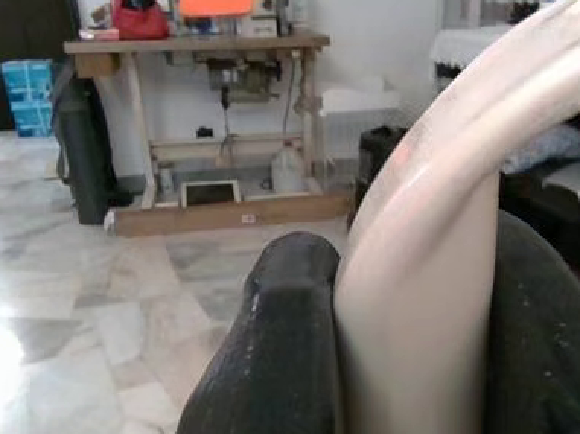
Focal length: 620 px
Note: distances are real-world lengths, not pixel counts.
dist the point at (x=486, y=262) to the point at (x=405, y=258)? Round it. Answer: 1 centimeter
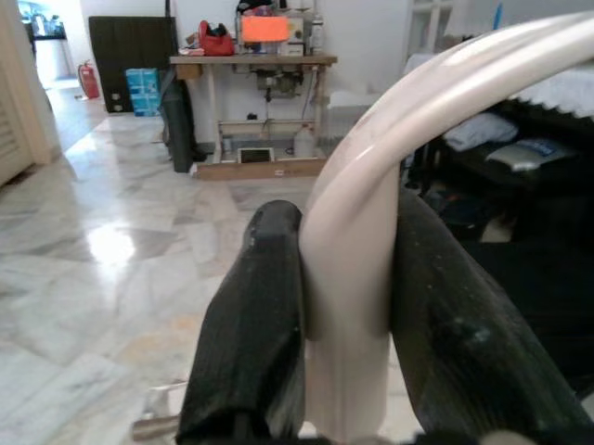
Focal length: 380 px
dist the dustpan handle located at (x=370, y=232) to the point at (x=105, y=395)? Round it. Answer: 111 centimeters
